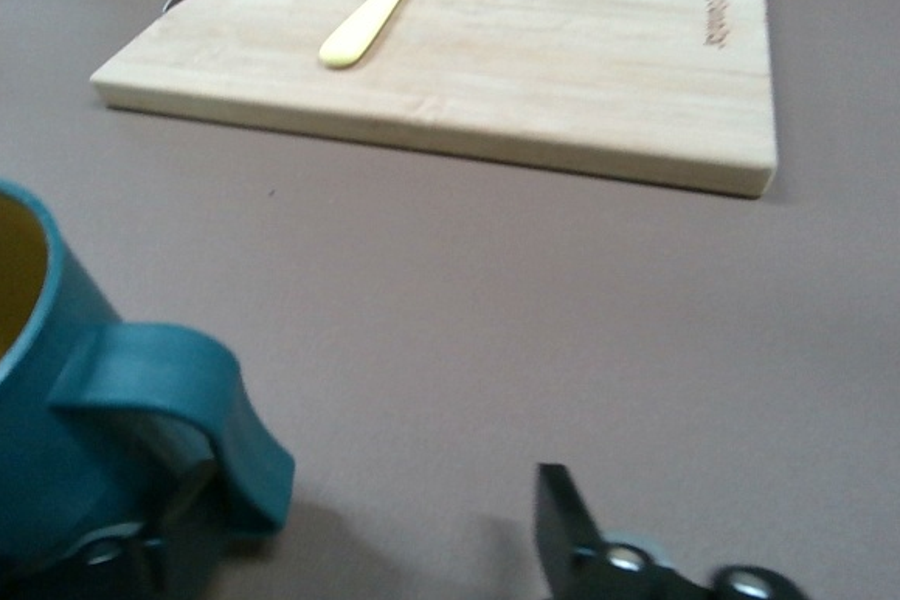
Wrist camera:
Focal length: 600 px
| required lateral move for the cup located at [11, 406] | left |
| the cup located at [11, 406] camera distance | 8.7 cm |
